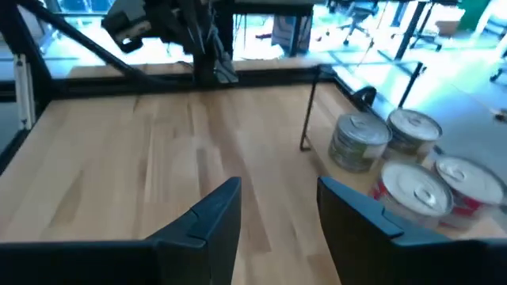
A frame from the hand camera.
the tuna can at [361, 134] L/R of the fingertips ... right
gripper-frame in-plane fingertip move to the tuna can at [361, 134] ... 15 centimeters to the right; 7 centimeters down
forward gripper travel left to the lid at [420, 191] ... 18 centimeters
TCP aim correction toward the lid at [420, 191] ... 19 centimeters to the right; 11 centimeters down
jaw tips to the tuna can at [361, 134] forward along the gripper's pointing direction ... 28 centimeters
